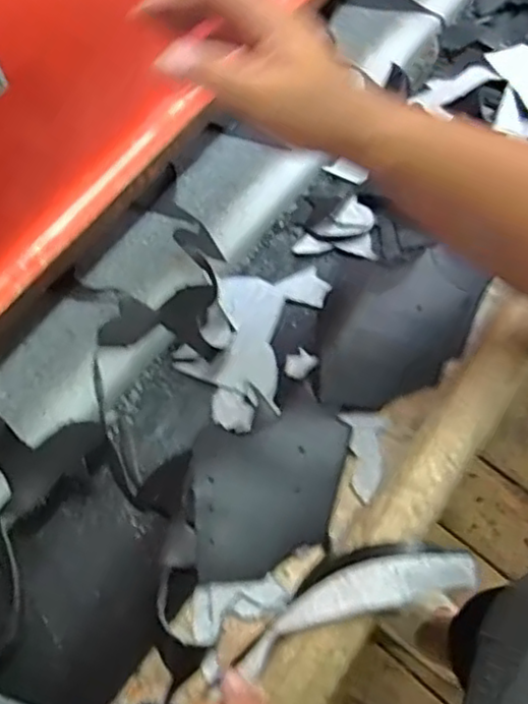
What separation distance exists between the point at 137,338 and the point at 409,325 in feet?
0.704

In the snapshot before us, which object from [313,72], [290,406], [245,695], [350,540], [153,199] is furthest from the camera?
[153,199]

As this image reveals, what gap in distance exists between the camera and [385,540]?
0.432 meters

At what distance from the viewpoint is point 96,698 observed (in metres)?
0.440

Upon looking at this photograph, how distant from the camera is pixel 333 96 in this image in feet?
1.147

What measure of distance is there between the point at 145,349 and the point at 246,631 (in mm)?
205

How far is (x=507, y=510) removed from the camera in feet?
4.441

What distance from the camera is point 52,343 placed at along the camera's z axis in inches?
20.48

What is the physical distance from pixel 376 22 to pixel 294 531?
483 millimetres

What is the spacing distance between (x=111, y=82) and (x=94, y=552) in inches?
13.57

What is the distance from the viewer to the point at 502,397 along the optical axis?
0.473m

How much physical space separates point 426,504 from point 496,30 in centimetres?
48.7

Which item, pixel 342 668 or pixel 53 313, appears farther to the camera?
pixel 53 313

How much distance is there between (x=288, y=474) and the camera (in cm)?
48.6

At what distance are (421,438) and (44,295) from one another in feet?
0.989

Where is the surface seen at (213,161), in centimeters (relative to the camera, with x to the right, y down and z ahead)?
(-4.7, -17.2, 59.4)

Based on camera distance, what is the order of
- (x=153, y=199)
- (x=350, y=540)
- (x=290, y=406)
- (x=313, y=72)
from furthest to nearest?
(x=153, y=199)
(x=290, y=406)
(x=350, y=540)
(x=313, y=72)

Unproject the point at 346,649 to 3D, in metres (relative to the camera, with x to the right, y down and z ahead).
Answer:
(0.045, 0.166, 0.413)

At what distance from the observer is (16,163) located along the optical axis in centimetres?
50.4

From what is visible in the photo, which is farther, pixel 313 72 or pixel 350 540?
pixel 350 540

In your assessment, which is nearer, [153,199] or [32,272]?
[32,272]

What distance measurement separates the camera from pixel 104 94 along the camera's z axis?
0.498m

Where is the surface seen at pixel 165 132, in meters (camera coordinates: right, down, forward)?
(-0.079, -0.176, 0.522)
